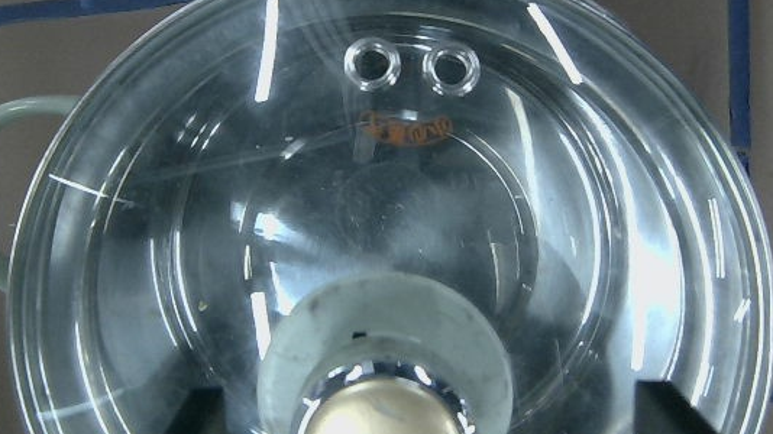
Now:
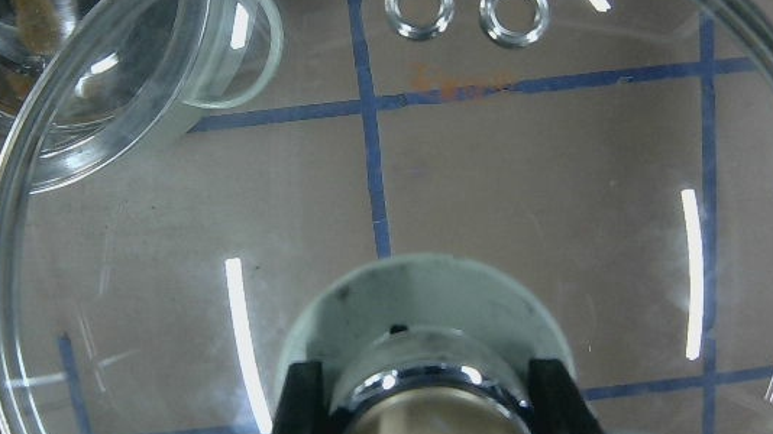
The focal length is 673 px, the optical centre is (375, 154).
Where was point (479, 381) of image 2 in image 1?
moved
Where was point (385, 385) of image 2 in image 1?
moved
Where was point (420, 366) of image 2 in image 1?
moved
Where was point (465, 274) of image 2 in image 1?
moved
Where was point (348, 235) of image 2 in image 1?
out of view
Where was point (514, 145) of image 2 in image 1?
out of view
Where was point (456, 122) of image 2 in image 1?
out of view
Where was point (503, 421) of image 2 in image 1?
moved
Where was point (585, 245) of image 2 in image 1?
out of view
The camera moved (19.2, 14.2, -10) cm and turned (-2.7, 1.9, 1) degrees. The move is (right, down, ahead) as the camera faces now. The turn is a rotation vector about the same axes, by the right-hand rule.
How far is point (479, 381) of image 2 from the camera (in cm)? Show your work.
Match in image 1: it moved, so can't triangulate
Estimated depth ≈ 12.7 cm
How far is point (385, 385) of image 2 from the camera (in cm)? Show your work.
Match in image 1: it moved, so can't triangulate
Estimated depth ≈ 12.7 cm
